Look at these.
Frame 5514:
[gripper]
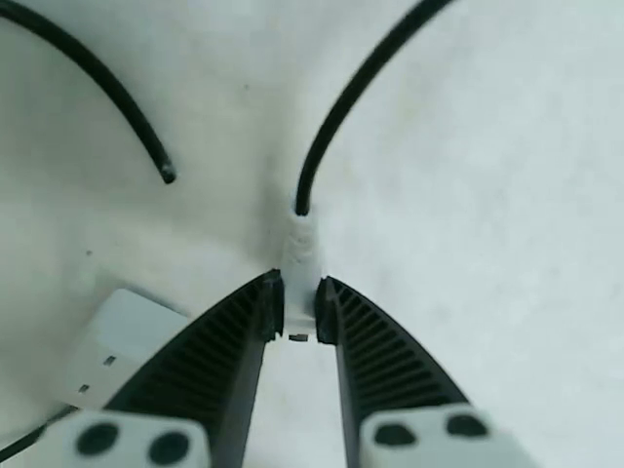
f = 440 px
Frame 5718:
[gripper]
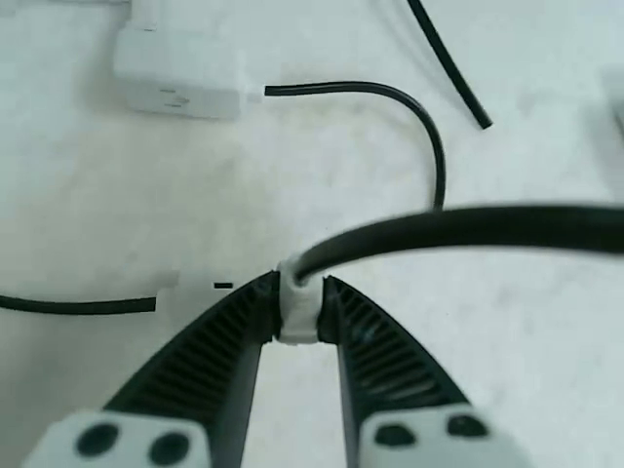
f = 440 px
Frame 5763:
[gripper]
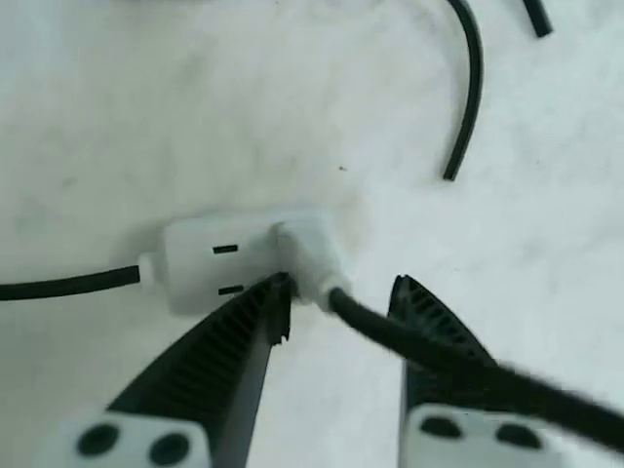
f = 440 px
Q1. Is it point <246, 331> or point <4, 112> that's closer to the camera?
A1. Point <246, 331>

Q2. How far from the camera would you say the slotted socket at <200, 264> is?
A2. 5.3 inches

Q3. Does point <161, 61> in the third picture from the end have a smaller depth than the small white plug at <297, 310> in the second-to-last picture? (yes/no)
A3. Yes

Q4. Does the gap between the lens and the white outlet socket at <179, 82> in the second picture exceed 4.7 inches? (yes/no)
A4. Yes

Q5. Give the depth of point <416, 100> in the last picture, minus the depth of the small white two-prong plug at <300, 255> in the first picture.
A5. 1.1 inches

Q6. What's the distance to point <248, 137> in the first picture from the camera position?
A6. 4.1 inches

